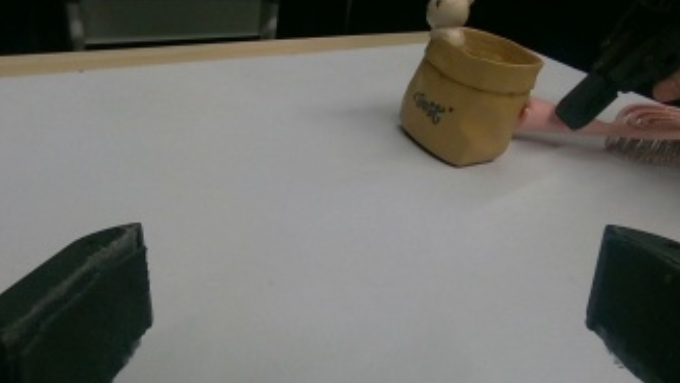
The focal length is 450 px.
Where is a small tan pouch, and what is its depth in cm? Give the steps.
Pixel: (473, 80)
Edge pixels: (415, 74), (518, 118)
Span in the image = sqrt((518 - 415)**2 + (118 - 74)**2) = 112 px
Physical span ~ 7.9 cm
Distance from the camera = focal length * physical span / span in the image = 450 * 7.9 / 112 = 31.7 cm
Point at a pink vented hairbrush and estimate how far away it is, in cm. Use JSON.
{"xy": [658, 134], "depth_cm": 38.7}
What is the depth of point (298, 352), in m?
0.181
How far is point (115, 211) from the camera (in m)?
0.226
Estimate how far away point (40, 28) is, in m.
1.353
